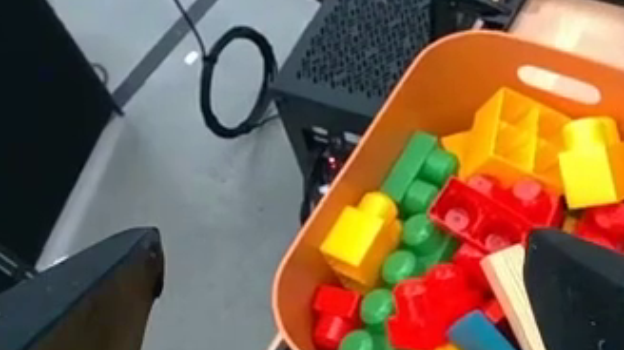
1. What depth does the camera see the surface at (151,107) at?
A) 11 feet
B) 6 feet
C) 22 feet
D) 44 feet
B
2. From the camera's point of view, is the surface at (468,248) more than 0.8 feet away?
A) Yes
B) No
A
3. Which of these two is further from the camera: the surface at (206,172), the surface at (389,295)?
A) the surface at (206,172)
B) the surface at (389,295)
A
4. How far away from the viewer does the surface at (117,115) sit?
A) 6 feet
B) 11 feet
A
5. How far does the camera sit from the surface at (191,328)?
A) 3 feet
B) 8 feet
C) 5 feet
C
